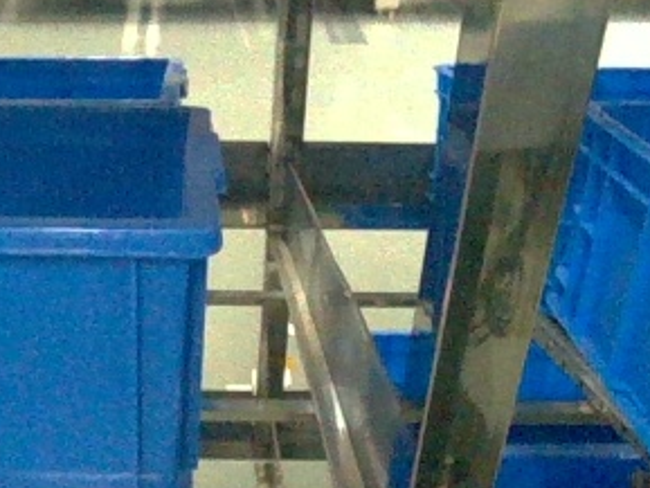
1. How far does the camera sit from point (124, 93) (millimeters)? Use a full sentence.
The distance between the lens and point (124, 93) is 1002 mm.
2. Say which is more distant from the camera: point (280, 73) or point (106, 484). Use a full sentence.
Between point (280, 73) and point (106, 484), the more distant from the lens is point (280, 73).
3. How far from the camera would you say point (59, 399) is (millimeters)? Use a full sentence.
Point (59, 399) lies at roughly 458 mm from the camera.
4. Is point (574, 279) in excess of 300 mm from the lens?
Yes
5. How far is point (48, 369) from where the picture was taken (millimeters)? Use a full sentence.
In this image, the depth of point (48, 369) is roughly 451 mm.
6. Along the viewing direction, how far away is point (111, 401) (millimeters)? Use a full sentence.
Measured from the camera, point (111, 401) is 461 mm away.
